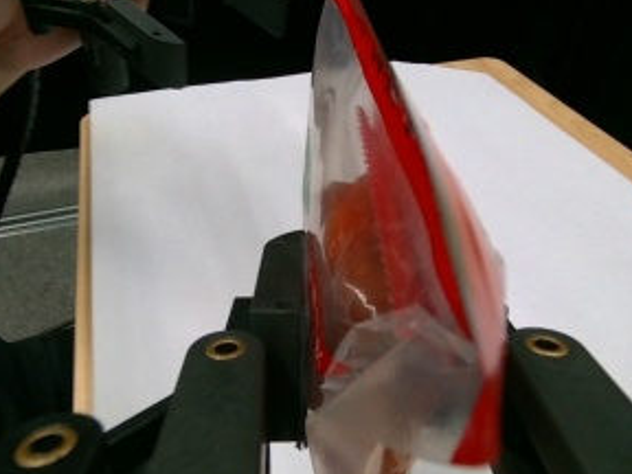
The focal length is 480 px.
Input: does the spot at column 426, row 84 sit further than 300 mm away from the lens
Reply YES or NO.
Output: YES
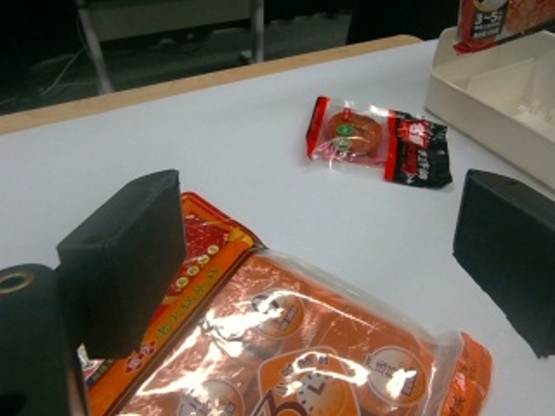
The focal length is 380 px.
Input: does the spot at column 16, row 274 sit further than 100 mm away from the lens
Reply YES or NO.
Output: NO
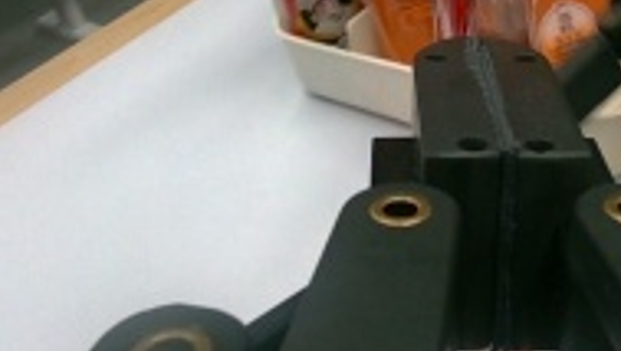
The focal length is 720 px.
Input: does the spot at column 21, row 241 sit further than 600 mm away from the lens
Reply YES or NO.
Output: NO
